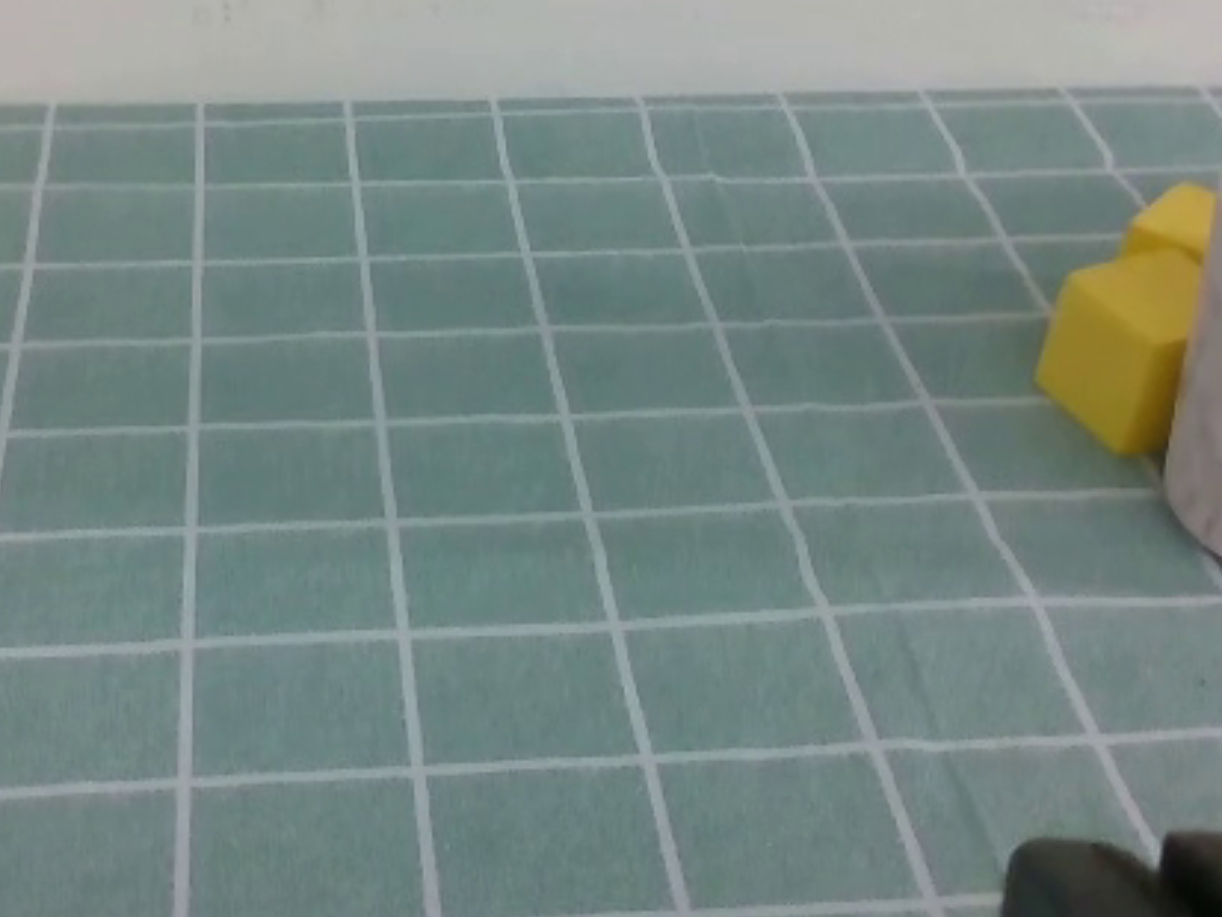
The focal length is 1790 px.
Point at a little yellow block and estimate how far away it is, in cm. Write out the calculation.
Pixel: (1119, 323)
Endpoints: (1095, 436), (1134, 254)
Apparent span = √((1134 - 1095)² + (436 - 254)²) = 186 px
Real span ≈ 4.9 cm
Distance = focal length × real span / apparent span = 1790 × 4.9 / 186 = 47.2 cm
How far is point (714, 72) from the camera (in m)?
0.64
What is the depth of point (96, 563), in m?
0.43
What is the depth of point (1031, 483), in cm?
46.7
